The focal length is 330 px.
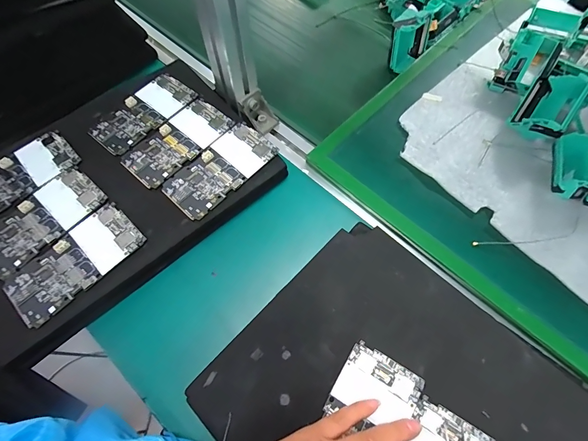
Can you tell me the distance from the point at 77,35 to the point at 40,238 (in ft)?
0.791

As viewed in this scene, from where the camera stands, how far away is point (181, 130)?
41.8 centimetres

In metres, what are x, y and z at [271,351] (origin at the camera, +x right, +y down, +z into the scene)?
(-0.021, 0.122, 0.312)

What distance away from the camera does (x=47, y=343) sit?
12.77 inches

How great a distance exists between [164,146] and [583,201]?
490mm

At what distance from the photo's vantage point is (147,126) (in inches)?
16.49

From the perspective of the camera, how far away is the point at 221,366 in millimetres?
307

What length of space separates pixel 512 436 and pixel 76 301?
0.414 m

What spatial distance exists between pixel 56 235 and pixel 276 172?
0.246 metres

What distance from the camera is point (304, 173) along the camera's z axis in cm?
43.1

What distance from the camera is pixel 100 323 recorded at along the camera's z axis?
0.348m

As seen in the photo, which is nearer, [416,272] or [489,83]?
[416,272]

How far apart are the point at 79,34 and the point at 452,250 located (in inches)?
19.48

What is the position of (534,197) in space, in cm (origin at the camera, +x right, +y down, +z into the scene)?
(28.0, -2.7, 38.9)

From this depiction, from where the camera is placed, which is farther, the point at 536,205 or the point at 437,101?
the point at 437,101

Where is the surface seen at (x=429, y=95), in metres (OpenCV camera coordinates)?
(0.186, -0.172, 0.457)

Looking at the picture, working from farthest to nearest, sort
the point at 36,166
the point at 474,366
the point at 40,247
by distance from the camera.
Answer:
the point at 36,166
the point at 40,247
the point at 474,366

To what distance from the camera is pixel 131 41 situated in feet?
1.471

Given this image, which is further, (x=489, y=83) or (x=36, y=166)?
(x=489, y=83)

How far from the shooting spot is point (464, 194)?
1.286ft

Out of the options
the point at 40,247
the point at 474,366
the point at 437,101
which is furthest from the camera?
the point at 437,101

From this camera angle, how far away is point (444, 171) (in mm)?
404

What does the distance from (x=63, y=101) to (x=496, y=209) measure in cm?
56.8
